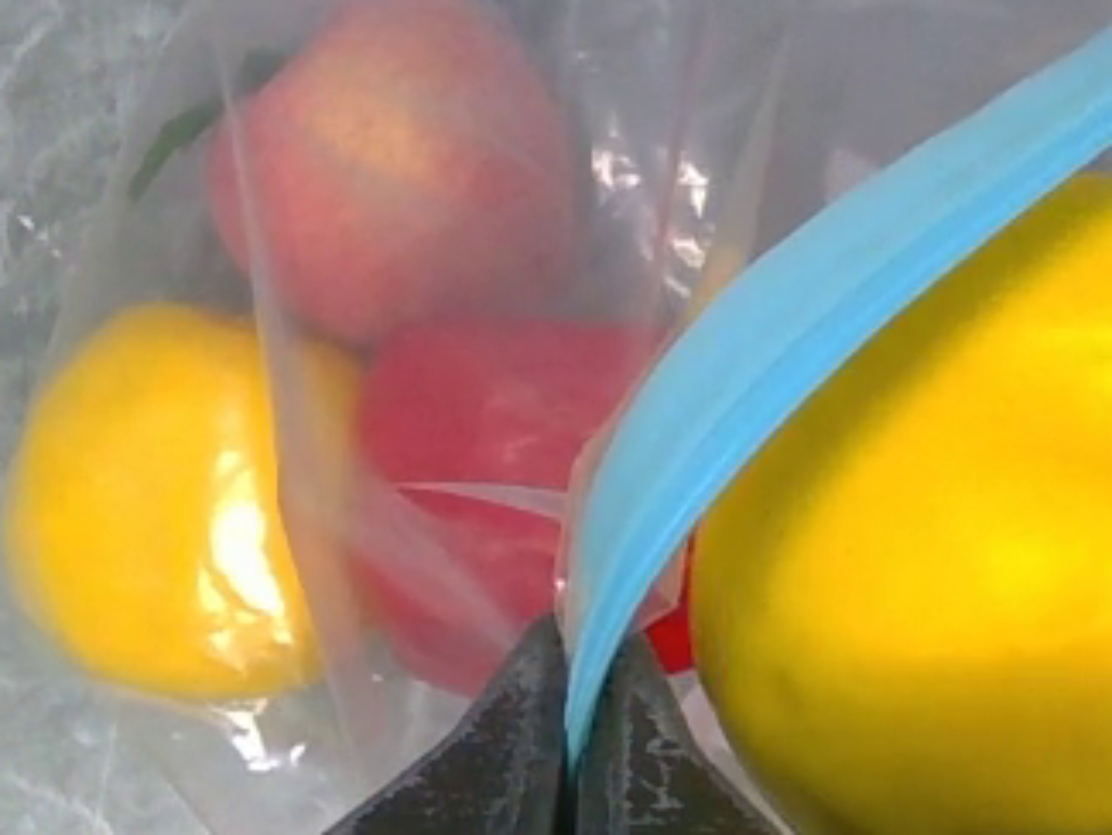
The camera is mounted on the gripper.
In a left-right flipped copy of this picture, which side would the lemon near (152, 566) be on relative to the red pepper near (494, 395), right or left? right
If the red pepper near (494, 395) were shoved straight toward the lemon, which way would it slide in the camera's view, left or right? left
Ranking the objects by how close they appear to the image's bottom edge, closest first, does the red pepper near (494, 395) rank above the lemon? no
